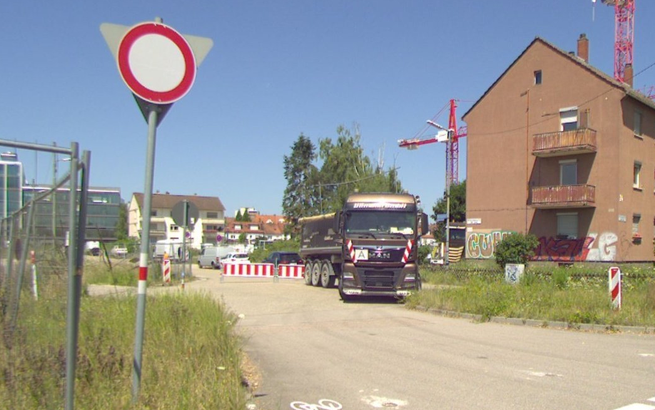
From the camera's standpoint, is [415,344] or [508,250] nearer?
[415,344]

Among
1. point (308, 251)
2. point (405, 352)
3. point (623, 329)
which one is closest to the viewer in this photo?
point (405, 352)

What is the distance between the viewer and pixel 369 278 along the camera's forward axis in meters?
18.9

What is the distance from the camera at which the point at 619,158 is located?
31077 mm

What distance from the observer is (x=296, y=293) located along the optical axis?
75.4 ft

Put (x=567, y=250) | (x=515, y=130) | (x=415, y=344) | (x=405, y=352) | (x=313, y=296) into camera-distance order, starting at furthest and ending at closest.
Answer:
(x=515, y=130), (x=567, y=250), (x=313, y=296), (x=415, y=344), (x=405, y=352)

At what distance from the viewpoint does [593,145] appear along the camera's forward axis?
31651 millimetres

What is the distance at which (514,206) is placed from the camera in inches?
1380

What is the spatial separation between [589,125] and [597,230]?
5.18 meters

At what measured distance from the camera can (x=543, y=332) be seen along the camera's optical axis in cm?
1195

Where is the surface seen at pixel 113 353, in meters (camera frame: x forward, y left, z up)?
(5.13, 1.75, -1.17)

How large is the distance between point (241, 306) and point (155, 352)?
12217 mm

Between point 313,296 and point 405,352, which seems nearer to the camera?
point 405,352

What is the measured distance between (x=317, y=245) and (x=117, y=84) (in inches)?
869

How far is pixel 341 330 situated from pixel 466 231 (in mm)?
25940

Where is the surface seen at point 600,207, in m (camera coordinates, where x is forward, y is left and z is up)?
(31.48, -14.19, -0.11)

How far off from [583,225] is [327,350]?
2606 cm

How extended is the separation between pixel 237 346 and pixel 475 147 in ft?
96.3

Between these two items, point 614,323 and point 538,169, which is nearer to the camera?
point 614,323

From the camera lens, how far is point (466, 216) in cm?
3734

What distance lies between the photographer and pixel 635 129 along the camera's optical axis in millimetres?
32536

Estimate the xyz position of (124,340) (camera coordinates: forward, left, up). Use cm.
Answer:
(587, 189, -122)

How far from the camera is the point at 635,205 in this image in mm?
32522
